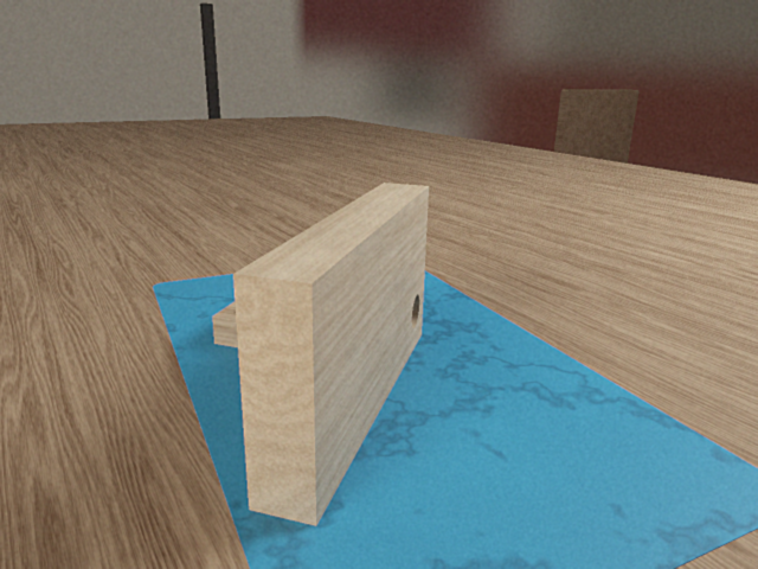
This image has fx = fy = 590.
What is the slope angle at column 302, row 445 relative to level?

90 degrees.

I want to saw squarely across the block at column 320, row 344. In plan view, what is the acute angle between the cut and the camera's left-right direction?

16 degrees.

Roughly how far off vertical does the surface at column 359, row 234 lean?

89 degrees.

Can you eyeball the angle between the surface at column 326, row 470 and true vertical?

0 degrees.

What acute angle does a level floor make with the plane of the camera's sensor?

70 degrees.

